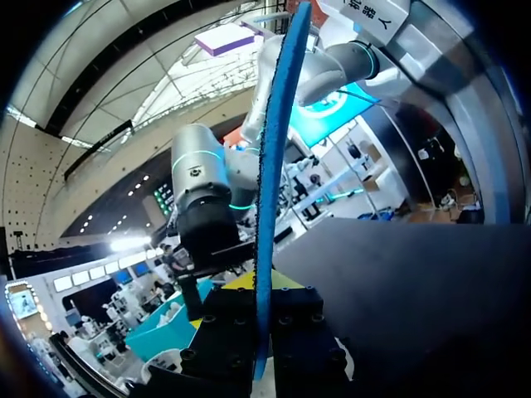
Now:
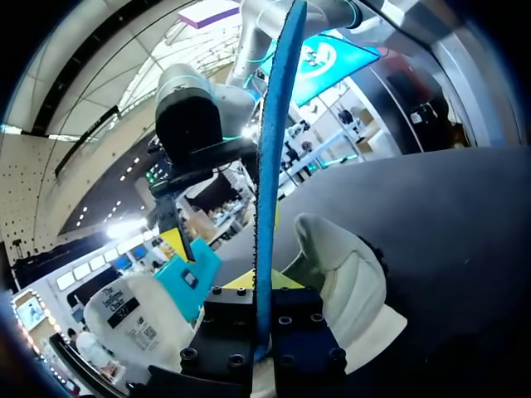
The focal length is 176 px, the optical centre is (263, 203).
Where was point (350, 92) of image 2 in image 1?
[359, 127]
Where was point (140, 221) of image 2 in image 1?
[144, 239]
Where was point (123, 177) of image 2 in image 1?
[131, 193]
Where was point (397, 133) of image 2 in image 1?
[403, 171]
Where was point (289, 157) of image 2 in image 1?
[297, 191]
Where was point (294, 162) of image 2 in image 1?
[302, 197]
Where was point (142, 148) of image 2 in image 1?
[152, 167]
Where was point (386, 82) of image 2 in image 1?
[394, 118]
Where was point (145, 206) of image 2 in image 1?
[151, 223]
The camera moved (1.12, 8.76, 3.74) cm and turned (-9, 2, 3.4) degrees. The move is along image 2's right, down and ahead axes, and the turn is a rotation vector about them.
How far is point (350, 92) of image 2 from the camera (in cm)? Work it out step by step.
Match in image 1: (359, 127)
Lens distortion: too large to triangulate
Depth by eye ≈ 243.1 cm
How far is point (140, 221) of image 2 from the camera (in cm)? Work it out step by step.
Match in image 1: (144, 239)
Lens distortion: too large to triangulate
Depth by eye ≈ 577.6 cm
